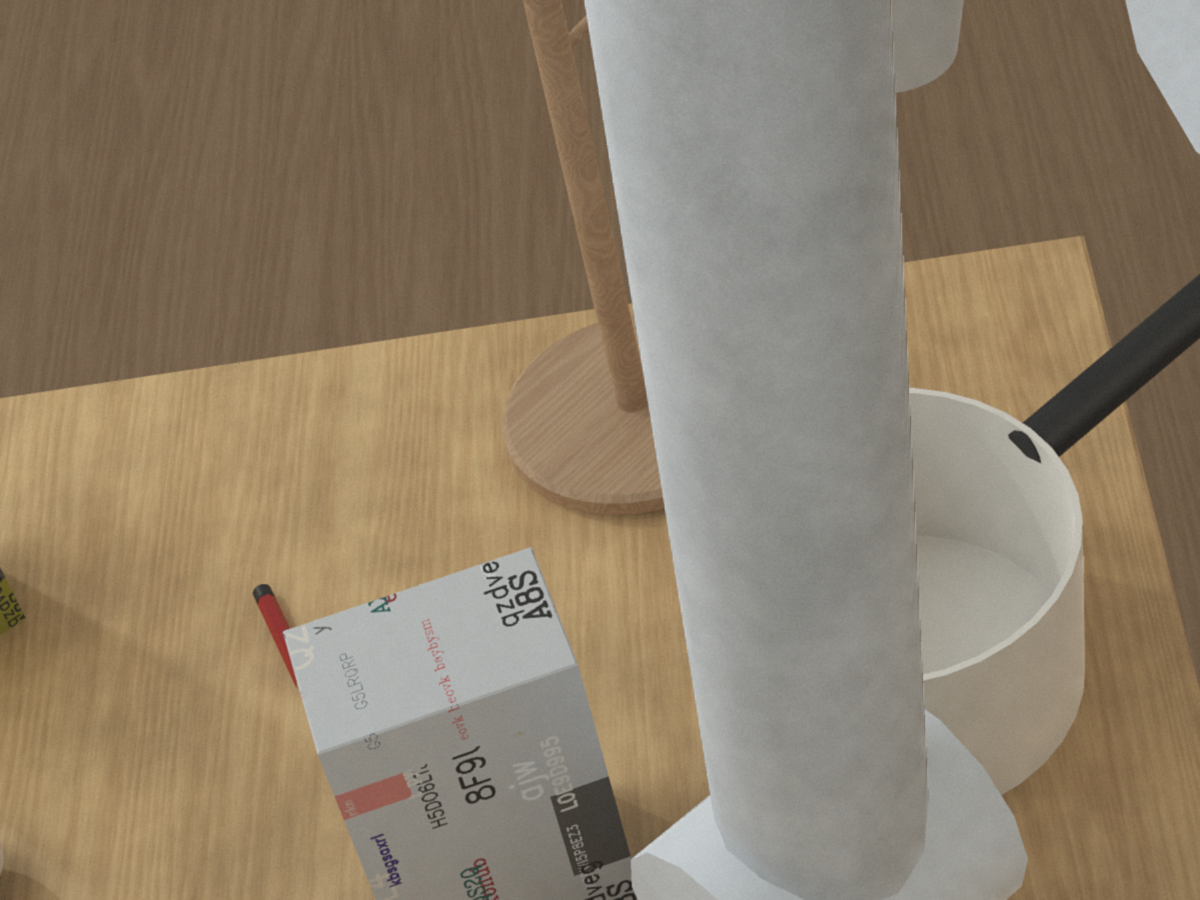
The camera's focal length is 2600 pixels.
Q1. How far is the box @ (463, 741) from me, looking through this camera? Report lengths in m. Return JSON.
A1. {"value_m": 0.993}

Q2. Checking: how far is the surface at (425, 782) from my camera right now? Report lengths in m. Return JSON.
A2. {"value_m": 1.002}

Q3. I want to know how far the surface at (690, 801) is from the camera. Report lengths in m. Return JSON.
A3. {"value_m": 1.128}

